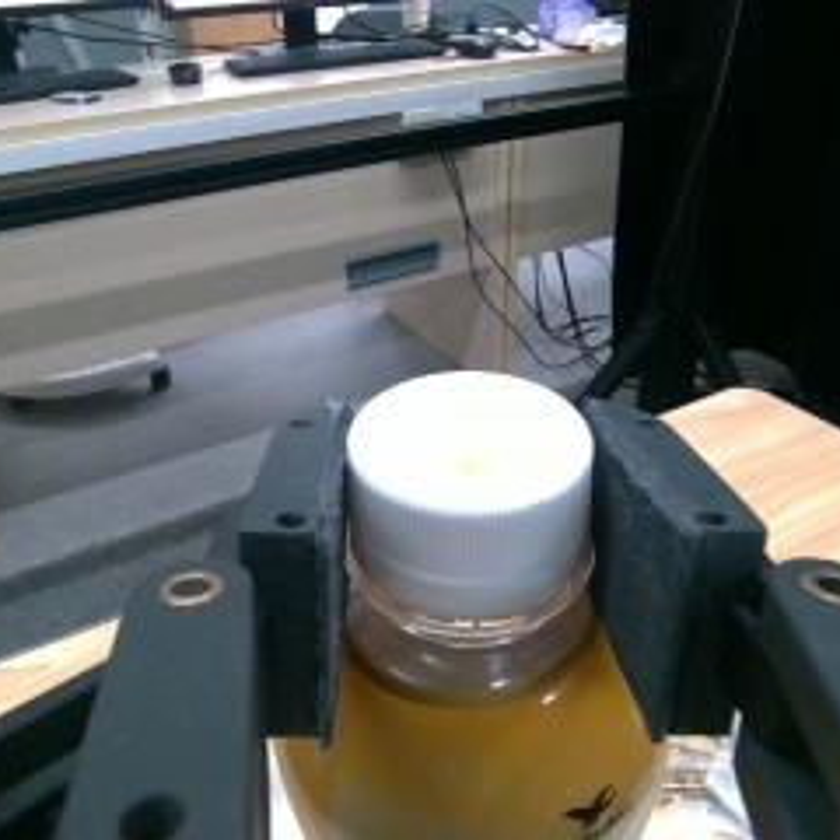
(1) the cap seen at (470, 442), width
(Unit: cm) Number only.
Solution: 2.7
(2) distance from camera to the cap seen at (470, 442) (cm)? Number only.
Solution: 9.0
